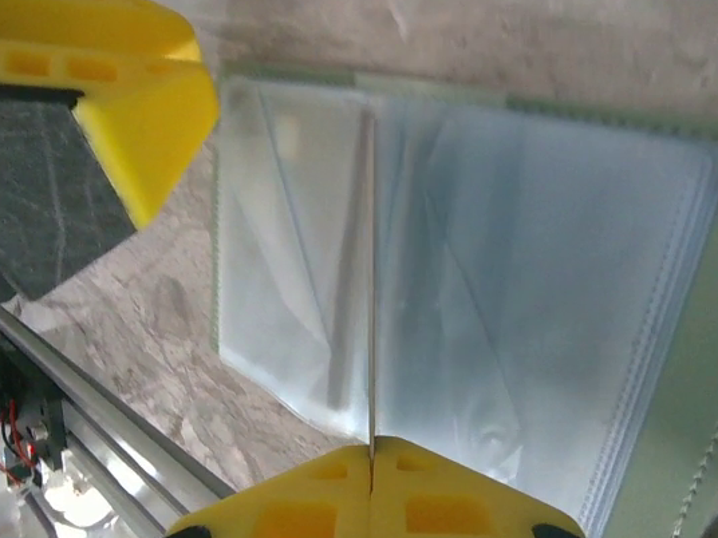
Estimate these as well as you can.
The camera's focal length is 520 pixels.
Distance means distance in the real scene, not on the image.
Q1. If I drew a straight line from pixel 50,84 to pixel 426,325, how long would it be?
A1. Approximately 10.1 cm

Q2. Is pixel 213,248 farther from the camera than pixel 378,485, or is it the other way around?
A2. Pixel 213,248

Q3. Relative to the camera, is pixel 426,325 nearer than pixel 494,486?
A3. No

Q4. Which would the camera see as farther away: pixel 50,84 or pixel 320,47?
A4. Pixel 320,47

